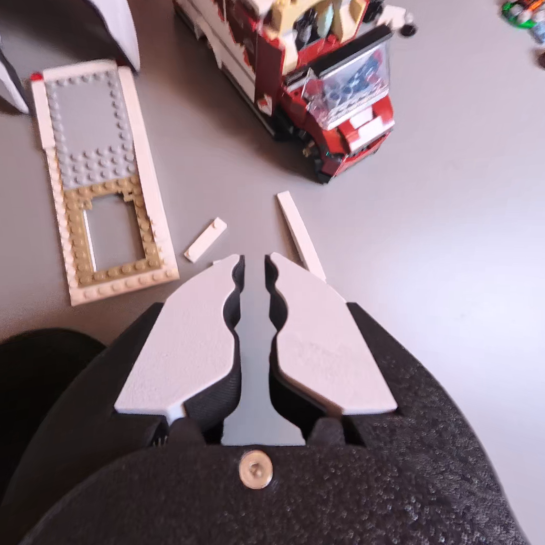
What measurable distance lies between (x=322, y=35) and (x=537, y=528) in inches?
12.20

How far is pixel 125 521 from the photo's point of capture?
4.2 centimetres

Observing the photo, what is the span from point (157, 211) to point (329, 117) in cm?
11.6

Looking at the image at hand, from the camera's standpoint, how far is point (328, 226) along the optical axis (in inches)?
7.39

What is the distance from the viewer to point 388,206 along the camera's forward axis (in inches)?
7.68

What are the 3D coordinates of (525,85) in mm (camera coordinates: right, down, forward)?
(193, -143, 226)

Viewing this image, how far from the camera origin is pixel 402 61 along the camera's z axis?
21.8cm

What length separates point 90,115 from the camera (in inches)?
6.98

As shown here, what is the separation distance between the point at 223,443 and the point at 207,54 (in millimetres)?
262

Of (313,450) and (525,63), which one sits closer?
(313,450)

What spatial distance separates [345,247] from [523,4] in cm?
24.7

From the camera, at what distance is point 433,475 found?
0.05 metres

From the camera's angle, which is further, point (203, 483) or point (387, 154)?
point (387, 154)

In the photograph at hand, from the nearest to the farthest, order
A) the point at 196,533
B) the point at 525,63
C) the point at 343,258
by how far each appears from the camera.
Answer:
the point at 196,533 < the point at 343,258 < the point at 525,63

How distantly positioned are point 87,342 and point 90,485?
129 millimetres

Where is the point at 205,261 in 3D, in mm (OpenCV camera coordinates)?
(-43, -7, 175)

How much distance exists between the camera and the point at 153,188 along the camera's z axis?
0.18 m

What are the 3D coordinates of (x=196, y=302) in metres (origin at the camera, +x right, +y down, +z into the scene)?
(-0.026, 0.010, 0.094)

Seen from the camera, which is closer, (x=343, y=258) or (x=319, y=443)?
(x=319, y=443)

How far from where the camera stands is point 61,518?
1.63 inches

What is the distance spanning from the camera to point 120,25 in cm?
16.5

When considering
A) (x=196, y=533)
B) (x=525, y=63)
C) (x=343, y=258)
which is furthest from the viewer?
(x=525, y=63)

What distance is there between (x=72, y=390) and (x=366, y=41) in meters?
0.19
